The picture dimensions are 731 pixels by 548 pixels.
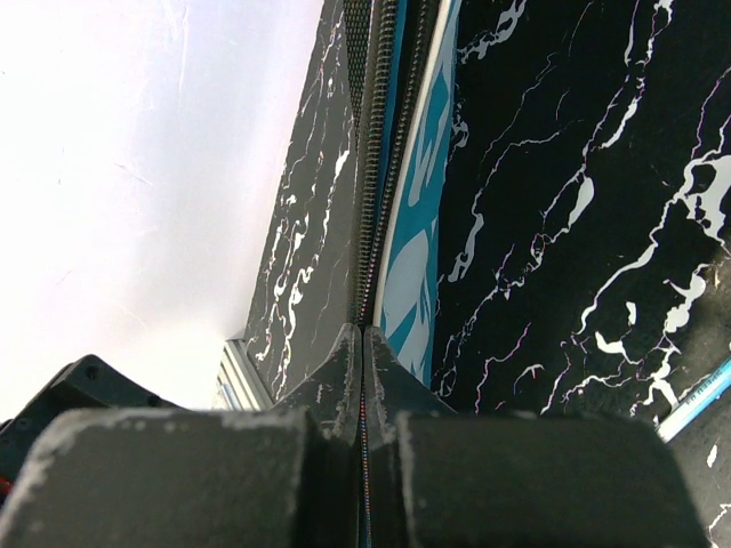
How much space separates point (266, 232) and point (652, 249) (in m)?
0.448

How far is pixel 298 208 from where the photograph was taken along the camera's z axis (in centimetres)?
49.1

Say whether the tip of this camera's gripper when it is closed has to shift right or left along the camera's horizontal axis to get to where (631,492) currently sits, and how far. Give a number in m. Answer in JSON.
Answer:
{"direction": "right", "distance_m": 0.020}

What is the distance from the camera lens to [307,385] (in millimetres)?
94

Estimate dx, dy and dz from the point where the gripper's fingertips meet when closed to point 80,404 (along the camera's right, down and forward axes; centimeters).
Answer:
(-13.0, 3.8, 5.1)

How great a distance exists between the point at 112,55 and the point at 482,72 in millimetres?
342

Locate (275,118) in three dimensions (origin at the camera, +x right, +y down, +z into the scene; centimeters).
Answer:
(-10.9, -18.7, 51.8)

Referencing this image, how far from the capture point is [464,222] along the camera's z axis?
1.000 feet

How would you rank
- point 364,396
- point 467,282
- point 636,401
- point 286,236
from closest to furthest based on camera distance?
point 364,396
point 636,401
point 467,282
point 286,236

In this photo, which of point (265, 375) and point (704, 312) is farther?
point (265, 375)

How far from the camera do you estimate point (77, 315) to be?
526mm

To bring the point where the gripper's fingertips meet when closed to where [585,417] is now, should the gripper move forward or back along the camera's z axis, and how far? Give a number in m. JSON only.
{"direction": "back", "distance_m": 0.115}

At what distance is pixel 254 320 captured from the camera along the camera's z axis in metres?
0.593

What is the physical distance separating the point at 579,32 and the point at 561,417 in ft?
0.882

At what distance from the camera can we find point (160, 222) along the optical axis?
517 mm

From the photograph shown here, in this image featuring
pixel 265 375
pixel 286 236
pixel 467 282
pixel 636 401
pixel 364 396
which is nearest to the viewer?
pixel 364 396

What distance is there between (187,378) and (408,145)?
0.637 meters

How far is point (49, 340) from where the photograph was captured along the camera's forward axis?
0.525 meters

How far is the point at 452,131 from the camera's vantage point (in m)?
0.311

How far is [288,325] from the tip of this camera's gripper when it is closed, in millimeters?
379

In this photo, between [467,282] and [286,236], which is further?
[286,236]

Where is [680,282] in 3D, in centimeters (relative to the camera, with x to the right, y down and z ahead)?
(14.2, 0.2, 20.3)

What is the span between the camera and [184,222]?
0.531 meters

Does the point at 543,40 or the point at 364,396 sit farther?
the point at 543,40

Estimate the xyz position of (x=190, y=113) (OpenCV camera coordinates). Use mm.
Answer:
(-190, -175, 470)

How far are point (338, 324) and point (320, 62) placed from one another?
266 millimetres

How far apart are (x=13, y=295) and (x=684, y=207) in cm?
59.9
